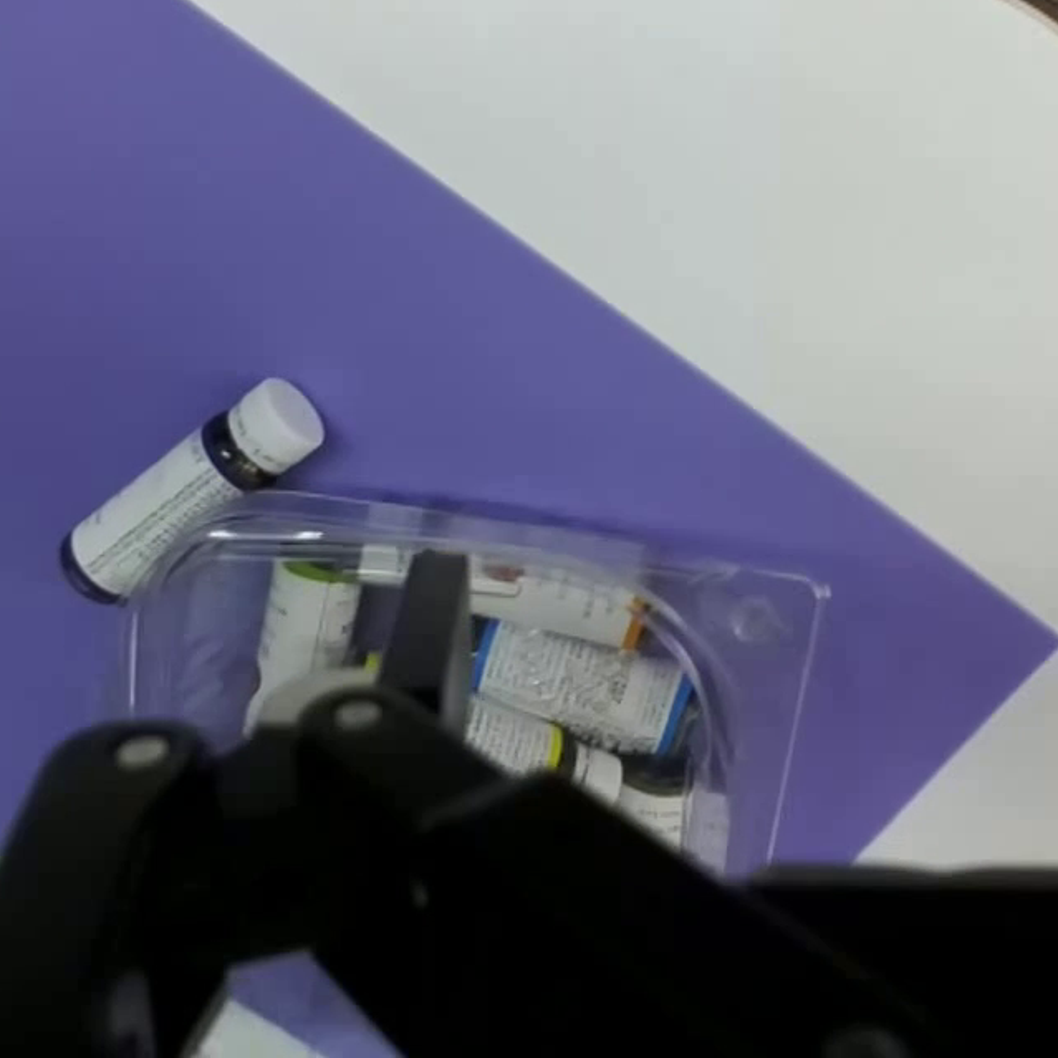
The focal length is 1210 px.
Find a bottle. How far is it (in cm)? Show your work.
Position in the image: (262, 434)
Edge pixels: (69, 583), (307, 400)
Span in pixels = √((307 - 69)² + (583 - 400)²) = 300 px
Physical span ≈ 8.1 cm
Depth = focal length × physical span / span in pixels = 1210 × 8.1 / 300 = 32.7 cm
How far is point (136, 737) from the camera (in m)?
0.108
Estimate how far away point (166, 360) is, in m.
0.328
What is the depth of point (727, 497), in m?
0.323
